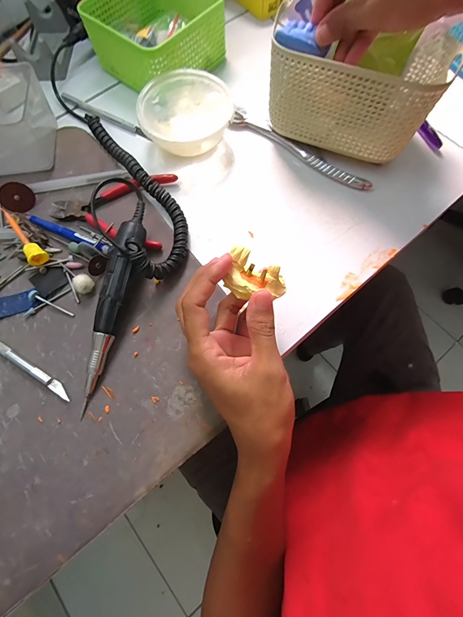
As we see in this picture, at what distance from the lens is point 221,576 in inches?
9.93

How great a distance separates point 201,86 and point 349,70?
6.19 inches

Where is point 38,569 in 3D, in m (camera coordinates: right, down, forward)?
(-0.143, 0.194, 0.222)

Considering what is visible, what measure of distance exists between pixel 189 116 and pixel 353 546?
42.0 centimetres

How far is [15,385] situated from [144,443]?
12.8 cm

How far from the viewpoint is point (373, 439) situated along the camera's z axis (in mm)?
392

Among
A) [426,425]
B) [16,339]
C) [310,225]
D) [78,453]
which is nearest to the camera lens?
[78,453]

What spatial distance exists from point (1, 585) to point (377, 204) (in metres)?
0.466

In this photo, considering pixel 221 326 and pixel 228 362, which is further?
pixel 221 326

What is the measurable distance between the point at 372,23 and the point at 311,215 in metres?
0.154

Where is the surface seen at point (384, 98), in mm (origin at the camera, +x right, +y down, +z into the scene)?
(136, -186, 265)

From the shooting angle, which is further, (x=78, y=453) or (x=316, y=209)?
(x=316, y=209)

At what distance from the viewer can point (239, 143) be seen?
0.358 meters

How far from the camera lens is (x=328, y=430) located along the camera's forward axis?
1.478 feet

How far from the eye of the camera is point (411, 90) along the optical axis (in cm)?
25.3

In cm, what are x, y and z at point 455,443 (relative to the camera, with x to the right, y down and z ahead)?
(23.0, 13.9, 30.8)

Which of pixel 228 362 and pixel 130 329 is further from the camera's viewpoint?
pixel 130 329

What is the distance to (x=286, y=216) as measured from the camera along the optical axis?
0.325 m

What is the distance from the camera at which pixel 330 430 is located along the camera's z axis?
1.465ft

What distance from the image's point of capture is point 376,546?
21.7 cm

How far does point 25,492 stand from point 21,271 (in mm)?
200

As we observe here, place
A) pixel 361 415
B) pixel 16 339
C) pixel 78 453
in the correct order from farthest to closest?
1. pixel 361 415
2. pixel 16 339
3. pixel 78 453

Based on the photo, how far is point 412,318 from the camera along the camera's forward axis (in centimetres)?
60.4
